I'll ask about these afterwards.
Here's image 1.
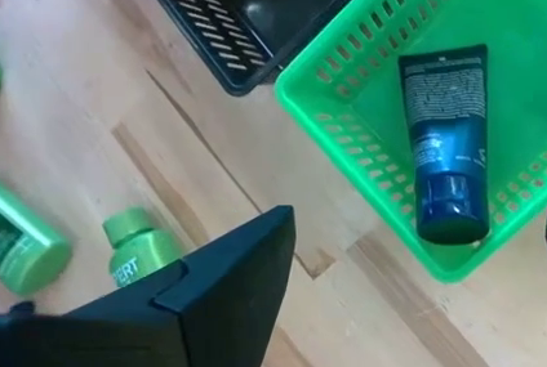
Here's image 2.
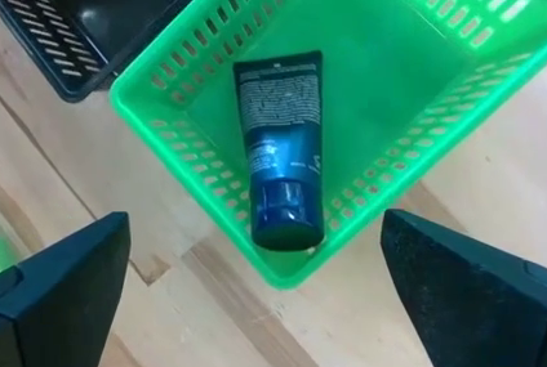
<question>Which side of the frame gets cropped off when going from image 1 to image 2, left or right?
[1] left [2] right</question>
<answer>[1] left</answer>
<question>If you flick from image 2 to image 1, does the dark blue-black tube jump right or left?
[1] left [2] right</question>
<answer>[2] right</answer>
